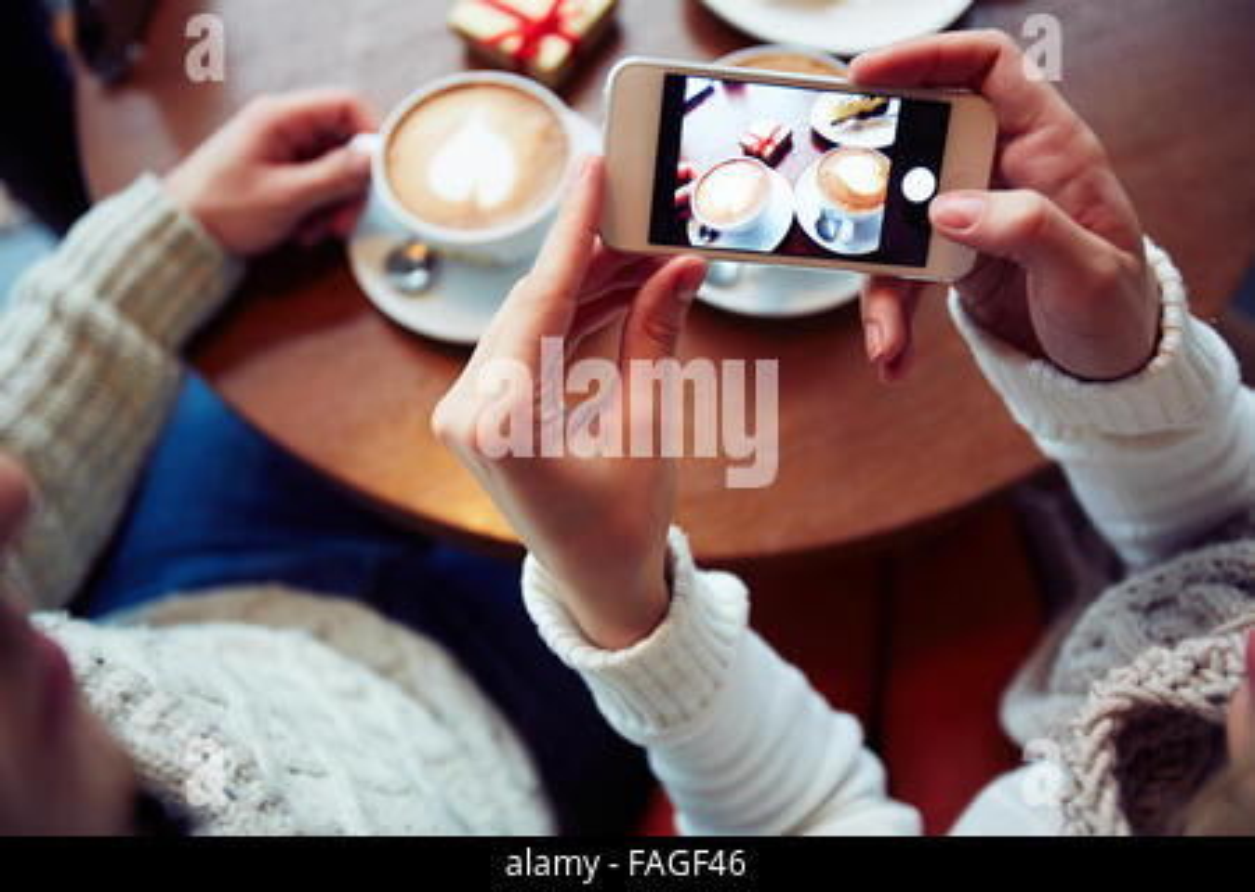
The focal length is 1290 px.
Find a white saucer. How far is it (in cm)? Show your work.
Location: (453, 277)
Edge pixels: (375, 305), (601, 143)
Apparent size = sqrt((601 - 375)^2 + (305 - 143)^2) = 278 px
True size ≈ 12.6 cm
Depth = focal length * true size / apparent size = 1290 * 12.6 / 278 = 58.5 cm
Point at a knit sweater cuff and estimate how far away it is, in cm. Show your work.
Location: (1122, 400)
Edge pixels: (994, 386), (1234, 363)
Apparent size = sqrt((1234 - 994)^2 + (386 - 363)^2) = 241 px
True size ≈ 9.5 cm
Depth = focal length * true size / apparent size = 1290 * 9.5 / 241 = 50.9 cm
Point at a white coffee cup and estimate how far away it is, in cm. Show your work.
Location: (472, 238)
Edge pixels: (391, 112), (542, 241)
Apparent size = sqrt((542 - 391)^2 + (241 - 112)^2) = 199 px
True size ≈ 8.5 cm
Depth = focal length * true size / apparent size = 1290 * 8.5 / 199 = 55.1 cm
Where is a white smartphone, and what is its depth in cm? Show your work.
Location: (787, 168)
Edge pixels: (606, 154), (988, 182)
Apparent size = sqrt((988 - 606)^2 + (182 - 154)^2) = 383 px
True size ≈ 13.8 cm
Depth = focal length * true size / apparent size = 1290 * 13.8 / 383 = 46.5 cm
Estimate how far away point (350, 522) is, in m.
0.724
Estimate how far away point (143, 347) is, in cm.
61.6
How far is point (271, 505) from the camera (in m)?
0.709
